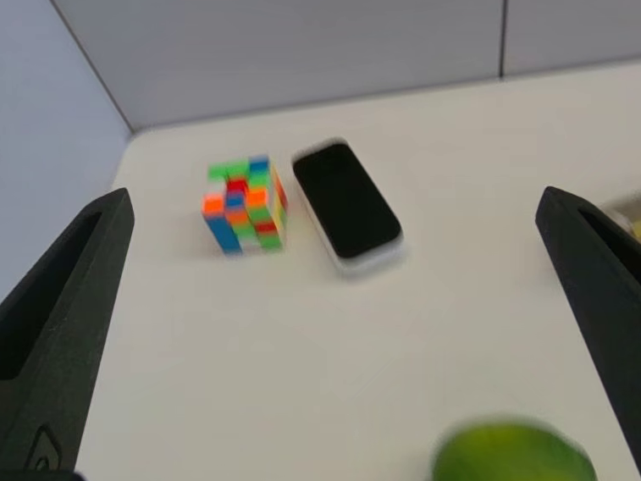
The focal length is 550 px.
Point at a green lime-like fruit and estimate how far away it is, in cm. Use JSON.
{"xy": [509, 469], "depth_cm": 27.4}
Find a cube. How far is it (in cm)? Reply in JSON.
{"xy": [245, 202], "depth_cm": 44.4}
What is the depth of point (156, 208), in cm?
55.1
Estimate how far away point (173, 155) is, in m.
0.598
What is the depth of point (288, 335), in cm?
42.7
